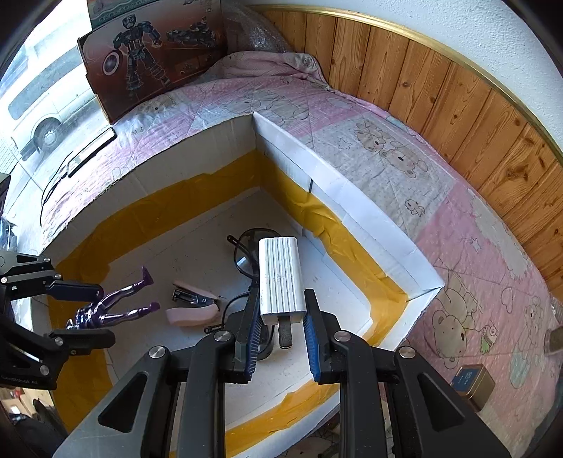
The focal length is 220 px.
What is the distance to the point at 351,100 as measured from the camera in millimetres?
442

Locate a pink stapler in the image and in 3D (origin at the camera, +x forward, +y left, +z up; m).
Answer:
[194, 299], at (0.203, 0.089, -0.062)

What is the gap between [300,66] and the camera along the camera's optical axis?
0.446 meters

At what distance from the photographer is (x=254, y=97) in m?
0.430

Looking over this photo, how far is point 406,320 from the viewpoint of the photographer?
4.64 inches

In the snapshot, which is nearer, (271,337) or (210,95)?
(271,337)

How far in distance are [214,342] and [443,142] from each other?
1.701 ft

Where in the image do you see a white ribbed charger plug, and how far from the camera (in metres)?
(280,278), 0.106 metres

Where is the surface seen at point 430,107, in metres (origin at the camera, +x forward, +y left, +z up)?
(0.307, -0.310, 0.271)

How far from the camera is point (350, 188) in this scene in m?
0.143

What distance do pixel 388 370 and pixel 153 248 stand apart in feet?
0.874

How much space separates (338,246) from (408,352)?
0.140m

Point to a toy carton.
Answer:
(151, 53)

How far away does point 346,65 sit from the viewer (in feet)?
1.251

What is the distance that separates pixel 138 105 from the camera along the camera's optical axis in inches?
17.31

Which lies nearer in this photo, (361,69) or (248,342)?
(248,342)

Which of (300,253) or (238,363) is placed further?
(300,253)

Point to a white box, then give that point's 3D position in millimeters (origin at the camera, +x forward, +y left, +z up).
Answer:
(352, 197), at (146, -50, 29)

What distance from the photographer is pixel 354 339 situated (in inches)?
3.03

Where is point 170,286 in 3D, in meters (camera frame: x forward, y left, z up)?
(0.229, 0.132, -0.056)

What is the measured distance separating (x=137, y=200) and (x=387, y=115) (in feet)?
1.668
